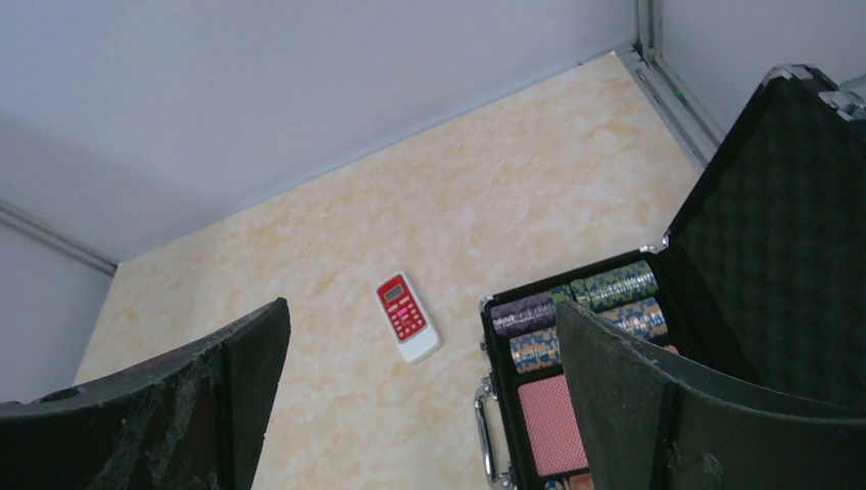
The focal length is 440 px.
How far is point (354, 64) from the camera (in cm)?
71.2
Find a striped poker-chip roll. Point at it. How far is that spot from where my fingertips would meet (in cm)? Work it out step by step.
Where the fingertips would meet: at (421, 309), depth ≈ 14.9 cm
Striped poker-chip roll: at (533, 346), depth ≈ 46.3 cm
Forward = object depth - fingertip depth = 46.3 - 14.9 = 31.4 cm
Right of the fingertips ≈ 10.9 cm
Down from the fingertips ≈ 8.3 cm
Total distance = √(forward² + right² + down²) = √(31.4² + 10.9² + 8.3²) = 34.3 cm
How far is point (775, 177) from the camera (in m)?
0.332
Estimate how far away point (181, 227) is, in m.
0.952
